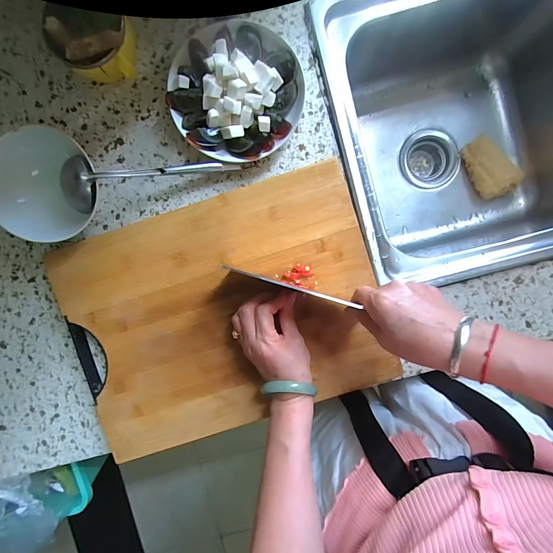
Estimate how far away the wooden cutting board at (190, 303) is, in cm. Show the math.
Endpoints: (66, 320), (359, 227)
Physical size: about 39.5 cm
Apparent size = sqrt((359 - 66)^2 + (320 - 227)^2) = 307 px
Focal length: about 340 px
Depth = focal length * physical size / apparent size = 340 * 39.5 / 307 = 43.7 cm
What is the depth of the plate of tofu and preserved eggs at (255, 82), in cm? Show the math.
Endpoints: (235, 19), (235, 164)
Physical size: about 18.0 cm
Apparent size = 164 - 19 = 145 px
Depth = focal length * physical size / apparent size = 340 * 18.0 / 145 = 42.2 cm
